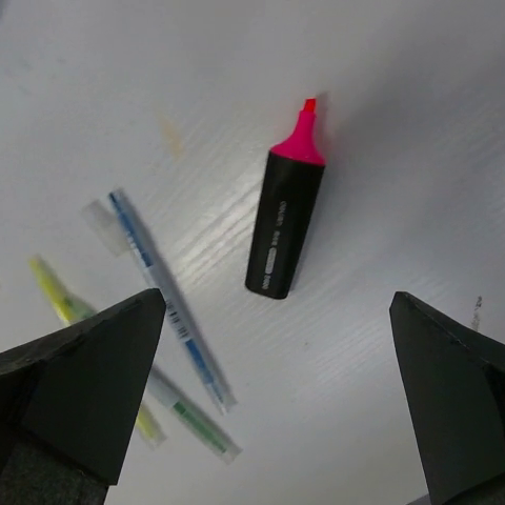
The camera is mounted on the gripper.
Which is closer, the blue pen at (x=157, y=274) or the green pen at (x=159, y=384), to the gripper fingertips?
the blue pen
